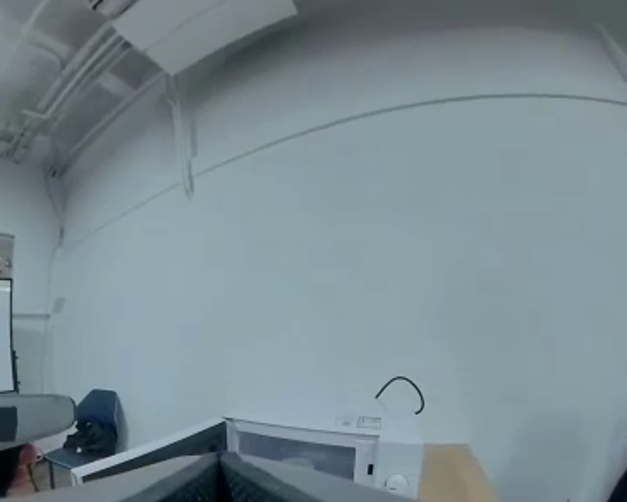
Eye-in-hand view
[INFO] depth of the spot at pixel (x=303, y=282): 1.072 metres
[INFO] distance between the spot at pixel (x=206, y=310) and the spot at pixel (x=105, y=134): 1.834 metres
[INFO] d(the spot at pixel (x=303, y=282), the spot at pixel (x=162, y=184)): 1.067 metres
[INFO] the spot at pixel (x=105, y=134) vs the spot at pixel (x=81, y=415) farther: The spot at pixel (x=105, y=134)
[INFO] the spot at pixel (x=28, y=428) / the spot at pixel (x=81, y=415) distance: 1.831 metres
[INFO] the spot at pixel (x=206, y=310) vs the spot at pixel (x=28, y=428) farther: The spot at pixel (x=206, y=310)
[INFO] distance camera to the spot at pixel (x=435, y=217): 1.024 metres
